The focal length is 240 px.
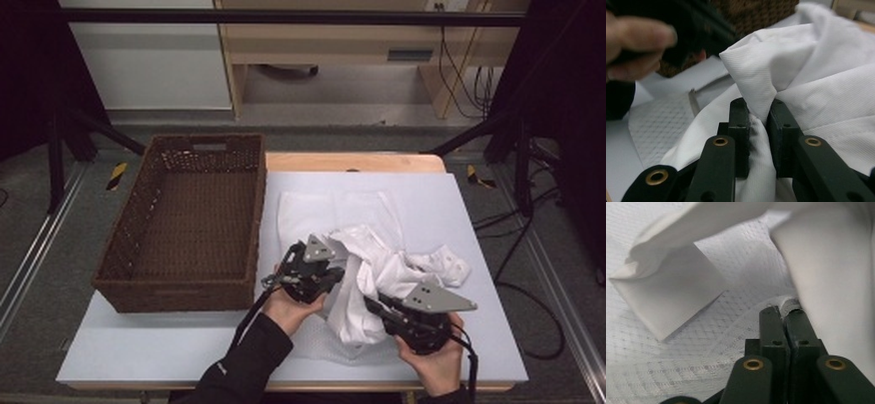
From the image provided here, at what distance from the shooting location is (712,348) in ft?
0.574

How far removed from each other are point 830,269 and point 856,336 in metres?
0.046

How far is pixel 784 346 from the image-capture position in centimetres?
7.9

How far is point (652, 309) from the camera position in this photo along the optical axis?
17.1 centimetres

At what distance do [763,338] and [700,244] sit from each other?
176 millimetres

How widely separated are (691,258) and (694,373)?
0.281 feet

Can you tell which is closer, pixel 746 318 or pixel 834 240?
pixel 834 240

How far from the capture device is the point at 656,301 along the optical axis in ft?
0.565

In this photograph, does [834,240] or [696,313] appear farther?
[696,313]

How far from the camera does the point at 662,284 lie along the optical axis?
0.175 meters

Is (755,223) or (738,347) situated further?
(755,223)

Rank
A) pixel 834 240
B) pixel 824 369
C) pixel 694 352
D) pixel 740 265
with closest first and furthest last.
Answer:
pixel 824 369
pixel 834 240
pixel 694 352
pixel 740 265

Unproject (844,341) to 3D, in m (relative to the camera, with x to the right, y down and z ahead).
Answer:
(0.065, 0.024, 0.145)

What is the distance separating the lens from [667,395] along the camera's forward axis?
6.08 inches

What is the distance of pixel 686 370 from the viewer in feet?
0.541

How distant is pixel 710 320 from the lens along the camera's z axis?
0.613 ft

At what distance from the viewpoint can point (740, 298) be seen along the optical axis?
20.0 cm

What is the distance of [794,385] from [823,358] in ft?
0.046

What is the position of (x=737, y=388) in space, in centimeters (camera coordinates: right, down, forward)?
(-0.1, 2.2, 6.2)

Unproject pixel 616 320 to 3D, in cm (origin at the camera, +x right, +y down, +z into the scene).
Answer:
(-9.4, 1.4, 18.7)

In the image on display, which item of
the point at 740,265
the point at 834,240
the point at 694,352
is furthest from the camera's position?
the point at 740,265

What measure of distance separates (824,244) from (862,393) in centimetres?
10.5

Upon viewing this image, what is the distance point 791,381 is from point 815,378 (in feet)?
0.035
